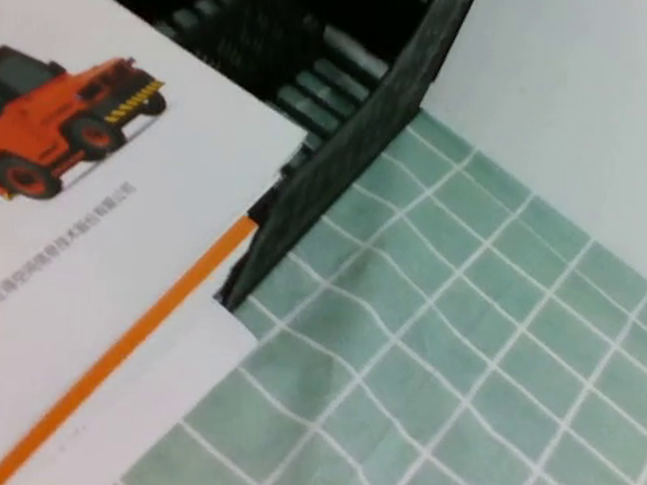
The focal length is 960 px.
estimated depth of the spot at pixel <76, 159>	32.7 centimeters.
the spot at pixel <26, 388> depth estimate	27.0 centimeters.
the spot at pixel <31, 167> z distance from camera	31.8 centimeters.
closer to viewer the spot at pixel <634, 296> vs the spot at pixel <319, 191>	The spot at pixel <319, 191>.
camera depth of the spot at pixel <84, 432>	33.7 centimeters.
